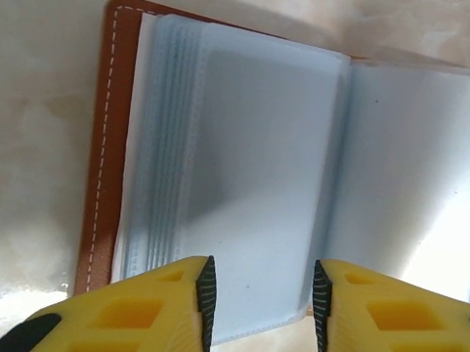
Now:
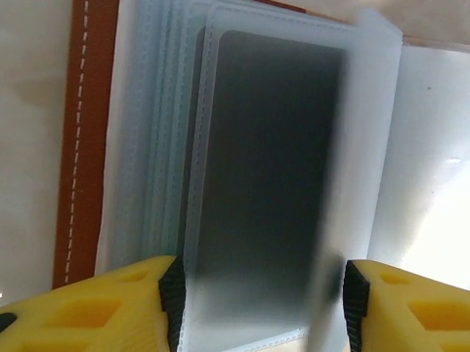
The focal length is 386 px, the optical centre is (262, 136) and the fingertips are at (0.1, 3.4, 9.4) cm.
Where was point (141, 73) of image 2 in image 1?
[155, 92]
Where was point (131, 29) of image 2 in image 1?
[148, 55]
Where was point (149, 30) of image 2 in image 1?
[161, 56]
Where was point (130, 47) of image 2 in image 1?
[147, 70]
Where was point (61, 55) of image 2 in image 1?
[84, 77]
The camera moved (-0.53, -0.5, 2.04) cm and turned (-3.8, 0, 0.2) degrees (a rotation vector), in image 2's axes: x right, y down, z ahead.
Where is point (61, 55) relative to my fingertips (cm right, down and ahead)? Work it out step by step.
Same point in image 1: (84, 77)
Lens distortion: small
With the camera's turn undone = (84, 77) rotated by (3.8, 0, -0.2) degrees = (82, 51)
Parallax in x = 82 - 61 = 21 px
Pixels from centre = 82 - 262 = -180 px
Depth = (focal length × move right - pixels from centre × move ahead) / parallax = (386 × (-0.53) - (-180) × 2.04) / 21 = (-204.58 - (-367.2)) / 21 = 162.62 / 21 = 7.7 cm
Right of the camera = (x - centre x) × depth / focal length = (61 - 262) × 7.7 / 386 = -4.0 cm
Down from the camera = (y - centre y) × depth / focal length = (55 - 136) × 7.7 / 386 = -1.6 cm
From the fingertips = (right, down, depth) - fingertips = (-4.0, -1.6, 7.7) - (0.1, 3.4, 9.4) = (-4.1, -5.0, -1.7) cm
Between the fingers? no
